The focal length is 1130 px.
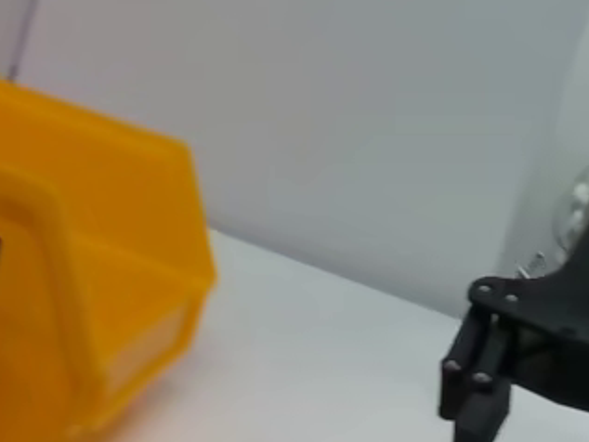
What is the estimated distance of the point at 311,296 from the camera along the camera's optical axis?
2.555 feet

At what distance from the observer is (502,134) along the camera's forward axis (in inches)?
32.58

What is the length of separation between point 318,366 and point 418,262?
0.219 m

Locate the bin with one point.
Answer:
(80,205)

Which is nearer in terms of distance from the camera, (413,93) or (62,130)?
(62,130)

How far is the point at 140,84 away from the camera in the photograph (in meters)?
0.872

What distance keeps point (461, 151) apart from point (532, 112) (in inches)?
2.35

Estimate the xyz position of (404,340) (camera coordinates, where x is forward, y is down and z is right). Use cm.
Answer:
(74.5, 7.9, 7.2)

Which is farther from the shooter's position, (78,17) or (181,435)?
(78,17)

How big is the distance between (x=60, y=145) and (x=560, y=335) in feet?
0.872

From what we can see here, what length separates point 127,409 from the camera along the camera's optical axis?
21.35 inches

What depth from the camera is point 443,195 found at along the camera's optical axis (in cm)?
84.4

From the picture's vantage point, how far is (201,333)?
2.161 feet

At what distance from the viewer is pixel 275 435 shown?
55.8 centimetres

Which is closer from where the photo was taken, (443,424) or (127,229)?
(127,229)

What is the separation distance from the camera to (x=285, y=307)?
74.3 centimetres

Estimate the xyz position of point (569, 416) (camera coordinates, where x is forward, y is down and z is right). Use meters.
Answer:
(0.699, 0.122, 0.170)

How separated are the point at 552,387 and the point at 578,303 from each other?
0.113 ft
